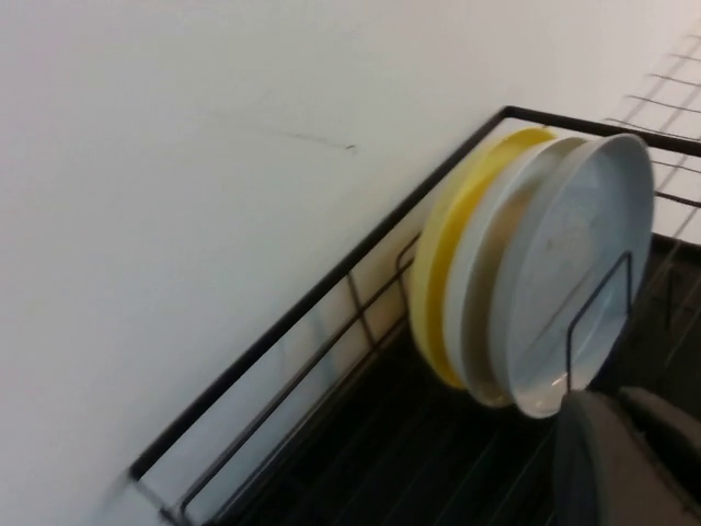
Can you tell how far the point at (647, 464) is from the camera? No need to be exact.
~9 cm

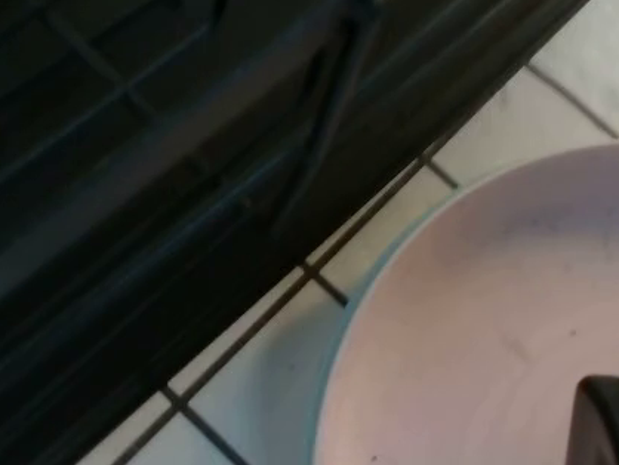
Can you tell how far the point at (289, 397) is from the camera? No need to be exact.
~27 cm

